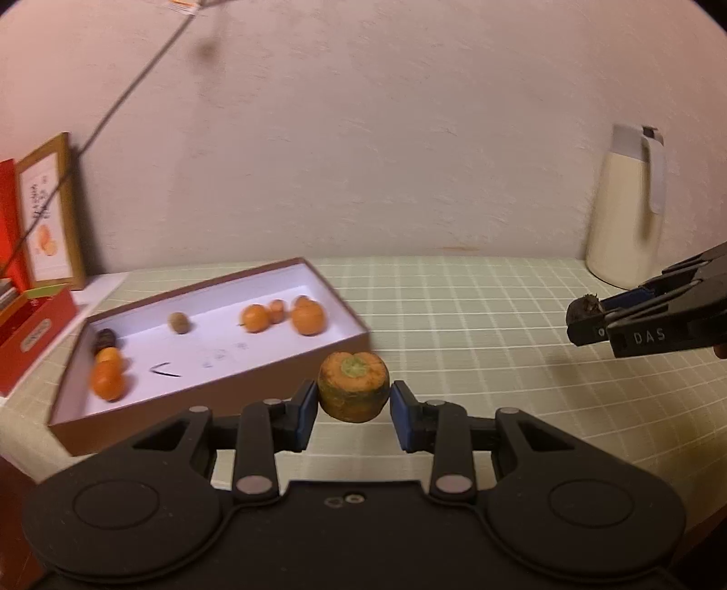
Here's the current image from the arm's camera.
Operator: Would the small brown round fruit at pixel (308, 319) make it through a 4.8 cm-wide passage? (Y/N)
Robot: Y
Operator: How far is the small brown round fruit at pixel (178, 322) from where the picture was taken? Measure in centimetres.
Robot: about 38 cm
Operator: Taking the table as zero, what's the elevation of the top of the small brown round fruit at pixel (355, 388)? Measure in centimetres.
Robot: about 12 cm
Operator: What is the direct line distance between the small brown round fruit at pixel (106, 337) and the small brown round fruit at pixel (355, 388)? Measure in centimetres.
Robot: about 38 cm
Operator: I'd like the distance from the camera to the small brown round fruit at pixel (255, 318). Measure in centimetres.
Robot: about 37 cm
